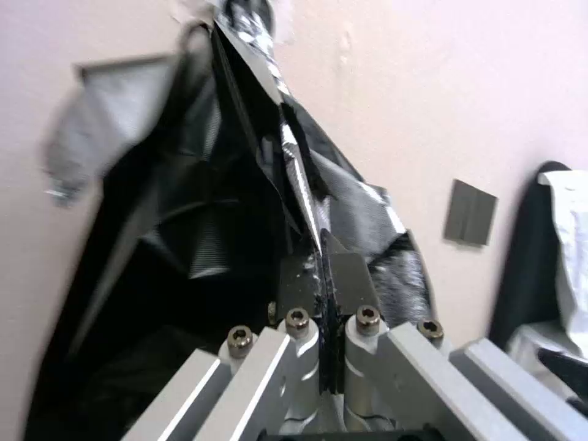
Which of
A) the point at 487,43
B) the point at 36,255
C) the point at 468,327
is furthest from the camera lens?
the point at 468,327

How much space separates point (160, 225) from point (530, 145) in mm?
809

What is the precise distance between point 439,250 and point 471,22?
0.309m

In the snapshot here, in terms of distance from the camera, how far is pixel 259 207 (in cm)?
16.2

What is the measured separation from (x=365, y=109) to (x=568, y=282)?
0.641 meters

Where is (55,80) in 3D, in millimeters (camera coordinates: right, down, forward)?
(-203, -92, 251)

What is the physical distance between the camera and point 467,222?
60.8cm

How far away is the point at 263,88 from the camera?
14.8 centimetres

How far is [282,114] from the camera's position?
149mm

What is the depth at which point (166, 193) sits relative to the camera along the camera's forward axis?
168 millimetres

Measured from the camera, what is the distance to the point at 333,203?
161mm

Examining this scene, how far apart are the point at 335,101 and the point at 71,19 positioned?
0.942 feet

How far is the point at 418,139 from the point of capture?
19.51 inches

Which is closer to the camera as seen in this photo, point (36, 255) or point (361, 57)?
point (36, 255)

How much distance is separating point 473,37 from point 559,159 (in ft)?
1.417

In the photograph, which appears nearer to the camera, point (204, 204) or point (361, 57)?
point (204, 204)

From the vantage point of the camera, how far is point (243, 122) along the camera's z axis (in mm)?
151

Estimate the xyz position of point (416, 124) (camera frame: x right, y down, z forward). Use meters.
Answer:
(0.201, -0.122, 0.487)

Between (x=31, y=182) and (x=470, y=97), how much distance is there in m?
0.638

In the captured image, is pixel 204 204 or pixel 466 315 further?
pixel 466 315

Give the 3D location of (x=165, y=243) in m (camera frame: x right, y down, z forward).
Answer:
(-0.070, 0.008, 0.163)

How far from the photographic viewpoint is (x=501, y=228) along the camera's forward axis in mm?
677

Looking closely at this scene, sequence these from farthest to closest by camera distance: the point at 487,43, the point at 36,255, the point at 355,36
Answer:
the point at 487,43 > the point at 355,36 > the point at 36,255
